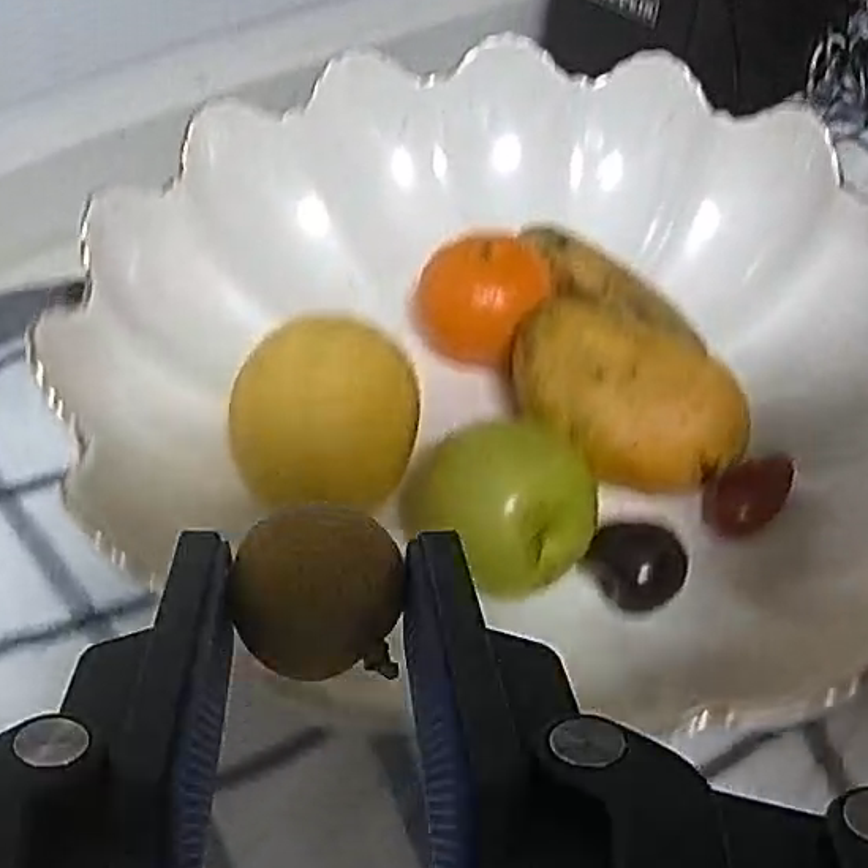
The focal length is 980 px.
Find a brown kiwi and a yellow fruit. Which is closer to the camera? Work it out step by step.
Brown kiwi: pixel (318, 588), depth: about 11.3 cm
Yellow fruit: pixel (323, 407), depth: about 26.0 cm
Comparison: 11.3 < 26.0
Closer to the camera: brown kiwi
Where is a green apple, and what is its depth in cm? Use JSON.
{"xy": [500, 506], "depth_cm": 24.0}
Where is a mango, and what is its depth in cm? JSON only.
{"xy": [626, 394], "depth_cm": 26.8}
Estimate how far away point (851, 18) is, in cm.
45.3
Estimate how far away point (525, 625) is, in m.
0.255
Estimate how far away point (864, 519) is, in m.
0.246
